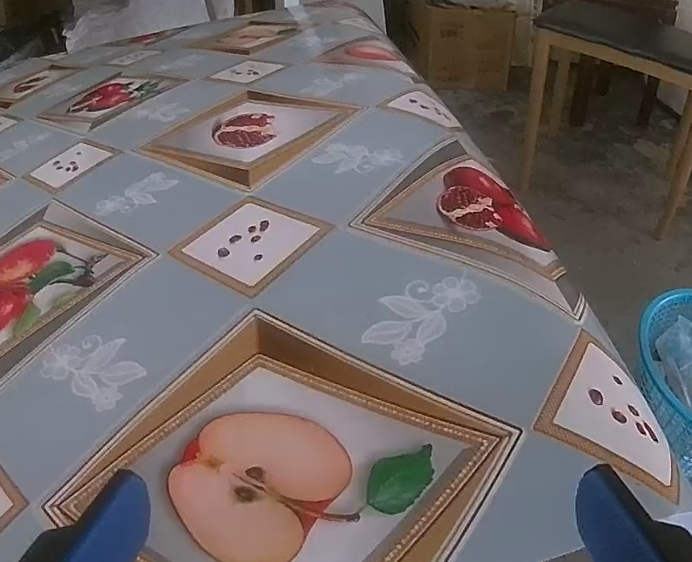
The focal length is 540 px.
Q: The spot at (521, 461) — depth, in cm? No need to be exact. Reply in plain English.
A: From where the picture was taken, the spot at (521, 461) is about 18 cm away.
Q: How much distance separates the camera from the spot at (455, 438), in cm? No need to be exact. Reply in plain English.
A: The spot at (455, 438) has a depth from the camera of 19 cm.
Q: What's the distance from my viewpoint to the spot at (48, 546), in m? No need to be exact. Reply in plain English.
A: In this image, the depth of the spot at (48, 546) is roughly 0.08 m.
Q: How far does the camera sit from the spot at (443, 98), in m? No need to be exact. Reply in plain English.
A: The depth of the spot at (443, 98) is 1.55 m.
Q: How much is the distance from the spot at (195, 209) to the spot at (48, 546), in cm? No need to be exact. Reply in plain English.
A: From the spot at (195, 209) to the spot at (48, 546) it is 26 cm.
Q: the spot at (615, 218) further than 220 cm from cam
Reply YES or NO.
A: NO
